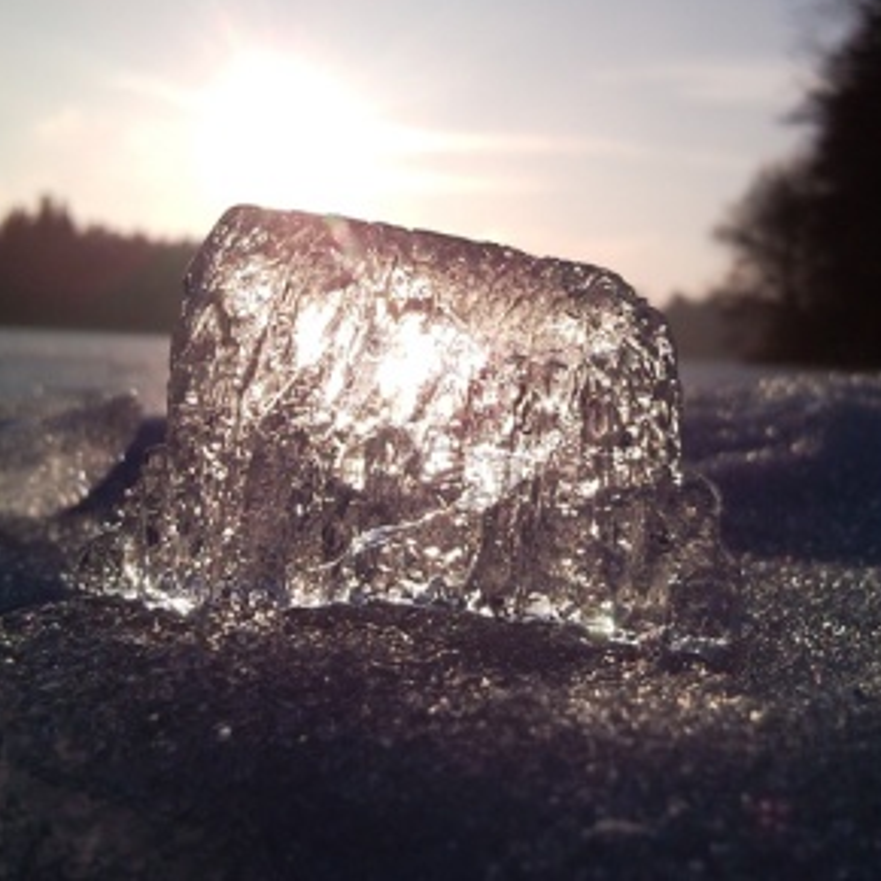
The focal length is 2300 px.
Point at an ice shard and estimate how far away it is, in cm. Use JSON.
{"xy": [420, 438], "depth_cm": 42.2}
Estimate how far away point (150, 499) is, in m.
0.417
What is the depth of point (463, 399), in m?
0.423
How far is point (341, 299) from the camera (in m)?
0.422
